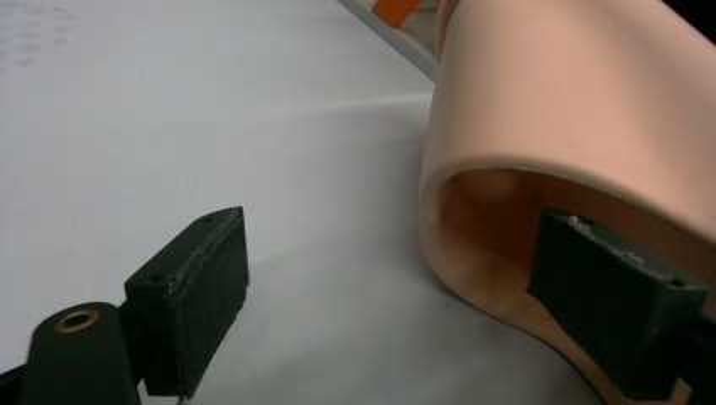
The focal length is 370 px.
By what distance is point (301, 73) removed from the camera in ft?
0.825

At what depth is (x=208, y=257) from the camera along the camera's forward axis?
0.252 feet

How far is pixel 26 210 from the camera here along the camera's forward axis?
0.138 meters

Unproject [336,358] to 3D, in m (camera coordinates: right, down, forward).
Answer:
(-0.007, 0.052, 0.121)

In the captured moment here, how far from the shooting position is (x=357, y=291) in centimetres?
14.1

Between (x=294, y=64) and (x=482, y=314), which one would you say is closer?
(x=482, y=314)

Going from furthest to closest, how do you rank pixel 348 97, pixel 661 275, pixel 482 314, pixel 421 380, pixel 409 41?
pixel 409 41 > pixel 348 97 > pixel 482 314 > pixel 421 380 > pixel 661 275

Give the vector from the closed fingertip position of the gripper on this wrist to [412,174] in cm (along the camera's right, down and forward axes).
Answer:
(2.0, -2.3, 8.3)

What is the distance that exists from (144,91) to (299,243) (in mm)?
134

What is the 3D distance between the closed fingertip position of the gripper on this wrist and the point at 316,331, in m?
0.046

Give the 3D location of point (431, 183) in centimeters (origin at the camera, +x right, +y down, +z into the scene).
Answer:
(2.0, -0.6, 10.2)

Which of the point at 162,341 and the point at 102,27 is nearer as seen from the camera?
the point at 162,341

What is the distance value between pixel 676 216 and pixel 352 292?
99 mm

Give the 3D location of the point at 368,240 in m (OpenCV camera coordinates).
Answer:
(0.005, 0.016, 0.159)

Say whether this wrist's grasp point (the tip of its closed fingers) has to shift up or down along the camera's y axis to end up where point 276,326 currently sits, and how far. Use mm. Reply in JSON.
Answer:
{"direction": "down", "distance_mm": 35}

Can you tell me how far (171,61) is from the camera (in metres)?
0.231

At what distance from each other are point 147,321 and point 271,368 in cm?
6.0

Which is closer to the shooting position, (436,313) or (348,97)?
(436,313)

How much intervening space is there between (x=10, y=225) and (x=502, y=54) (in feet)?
0.589

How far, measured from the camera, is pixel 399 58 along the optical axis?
299 mm

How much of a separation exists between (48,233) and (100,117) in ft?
0.247

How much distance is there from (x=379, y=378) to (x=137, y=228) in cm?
10.6

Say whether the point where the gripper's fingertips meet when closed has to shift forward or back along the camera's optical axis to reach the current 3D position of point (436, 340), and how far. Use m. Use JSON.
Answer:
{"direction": "forward", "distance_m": 0.019}

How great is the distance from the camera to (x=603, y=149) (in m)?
0.089

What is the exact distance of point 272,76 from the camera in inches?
9.52

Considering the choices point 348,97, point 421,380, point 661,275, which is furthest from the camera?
point 348,97

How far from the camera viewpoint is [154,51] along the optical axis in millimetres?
236
